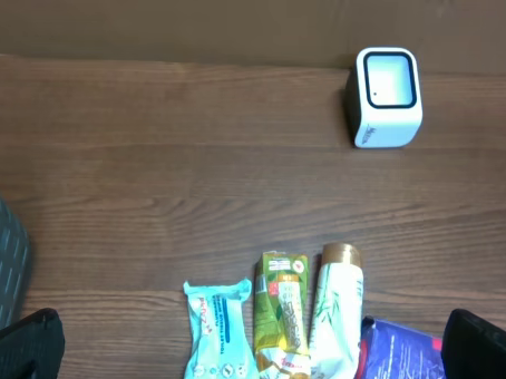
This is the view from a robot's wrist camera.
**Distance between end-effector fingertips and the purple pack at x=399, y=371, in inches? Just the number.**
12.9

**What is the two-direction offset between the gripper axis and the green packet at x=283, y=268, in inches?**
right by 1.6, then down by 6.7

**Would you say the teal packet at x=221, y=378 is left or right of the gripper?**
left

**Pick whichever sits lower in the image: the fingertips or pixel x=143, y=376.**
pixel x=143, y=376

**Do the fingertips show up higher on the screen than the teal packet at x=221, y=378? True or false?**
true

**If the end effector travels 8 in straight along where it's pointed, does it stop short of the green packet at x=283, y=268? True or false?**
true

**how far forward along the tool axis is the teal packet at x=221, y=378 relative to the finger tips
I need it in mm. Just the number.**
179

